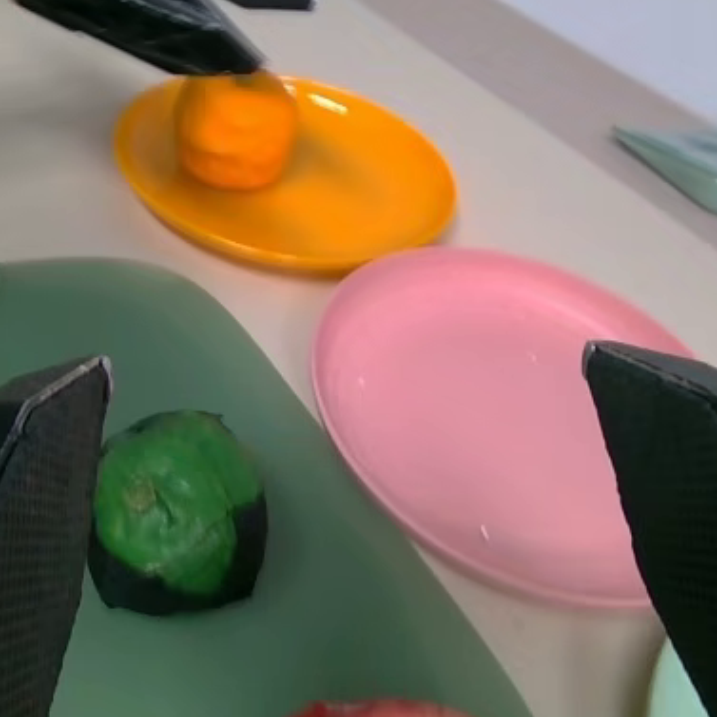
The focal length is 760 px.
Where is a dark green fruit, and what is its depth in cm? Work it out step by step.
Pixel: (181, 520)
Edge pixels: (178, 411), (178, 611)
Size in the image = 611 − 411 = 200 px
Physical size ≈ 5.7 cm
Depth = focal length × physical size / size in the image = 760 × 5.7 / 200 = 21.7 cm
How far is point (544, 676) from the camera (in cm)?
24.4
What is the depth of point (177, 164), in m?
0.427
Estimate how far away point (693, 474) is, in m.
0.076
